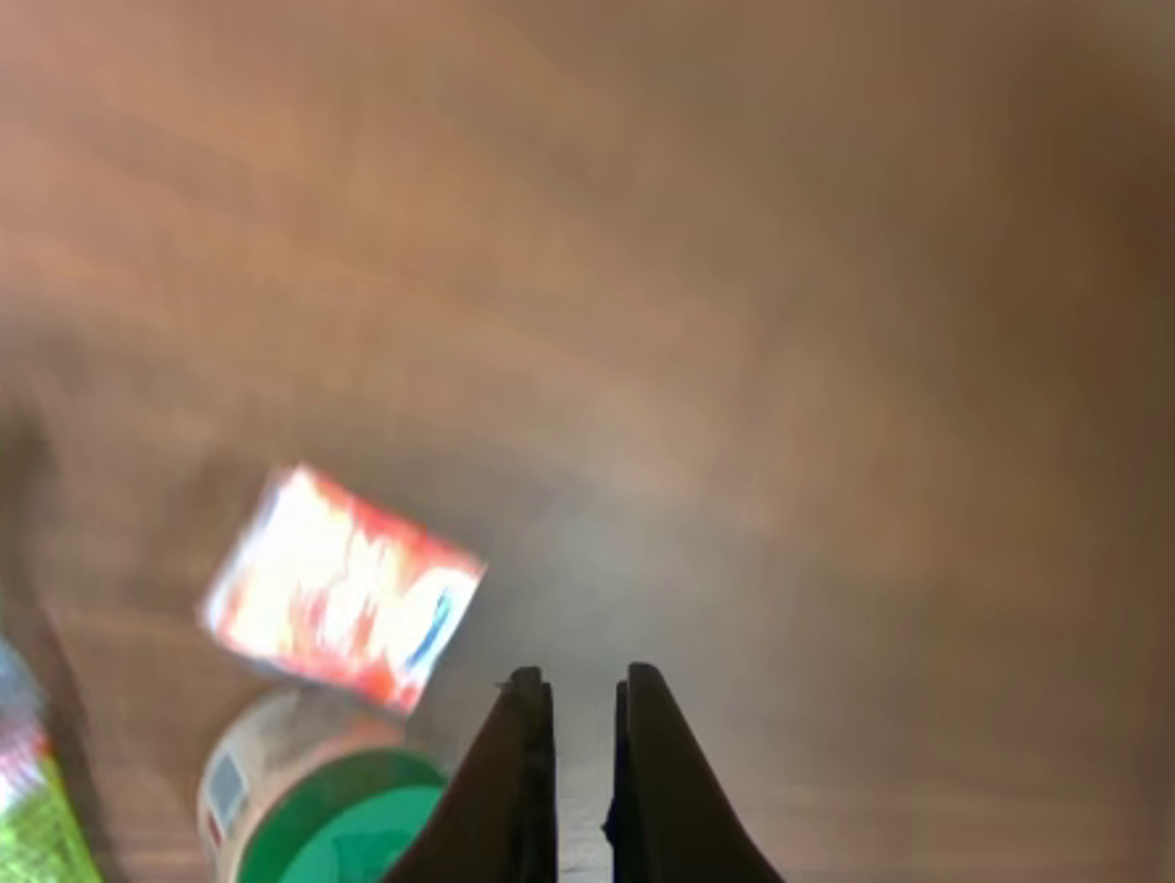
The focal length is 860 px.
1. If you were aiming the camera, would you swing it right or left to put the red snack bar wrapper seen at column 341, row 594 dead centre?
Left.
2. Swinging the camera right or left: which one points it more away from the green lid seen at column 341, row 826?
Right.
